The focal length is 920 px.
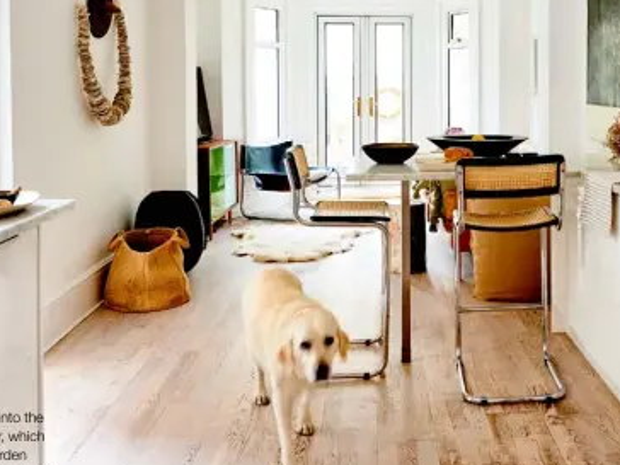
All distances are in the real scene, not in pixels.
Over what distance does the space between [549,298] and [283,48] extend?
6437 millimetres

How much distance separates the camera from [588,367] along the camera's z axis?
413 centimetres

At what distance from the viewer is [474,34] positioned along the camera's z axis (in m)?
9.64

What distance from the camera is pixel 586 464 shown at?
10.1 feet

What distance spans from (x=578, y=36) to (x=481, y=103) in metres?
3.07

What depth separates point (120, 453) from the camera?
3204 millimetres

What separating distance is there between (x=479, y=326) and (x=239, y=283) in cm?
179

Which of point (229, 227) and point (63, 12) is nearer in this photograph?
point (63, 12)

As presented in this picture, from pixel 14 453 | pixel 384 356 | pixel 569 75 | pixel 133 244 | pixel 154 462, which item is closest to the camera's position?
pixel 14 453

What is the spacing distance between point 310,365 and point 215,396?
3.45ft

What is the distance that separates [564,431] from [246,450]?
116 centimetres

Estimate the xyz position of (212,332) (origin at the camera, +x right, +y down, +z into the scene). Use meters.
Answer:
(-0.51, 0.52, 4.80)

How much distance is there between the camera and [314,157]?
1059 centimetres

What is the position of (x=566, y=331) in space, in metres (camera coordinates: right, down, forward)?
(1.28, 0.49, 4.61)

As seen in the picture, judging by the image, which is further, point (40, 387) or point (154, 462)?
point (154, 462)

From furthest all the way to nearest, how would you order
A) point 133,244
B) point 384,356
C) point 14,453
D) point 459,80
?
1. point 459,80
2. point 133,244
3. point 384,356
4. point 14,453

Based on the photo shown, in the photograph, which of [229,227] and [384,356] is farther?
[229,227]

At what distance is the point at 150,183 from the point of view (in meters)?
6.62

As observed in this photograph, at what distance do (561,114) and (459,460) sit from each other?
427 cm

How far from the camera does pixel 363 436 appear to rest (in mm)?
3371

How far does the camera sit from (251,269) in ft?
21.4

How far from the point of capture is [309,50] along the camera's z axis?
410 inches

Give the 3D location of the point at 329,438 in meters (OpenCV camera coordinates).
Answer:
(0.07, 0.74, 3.36)
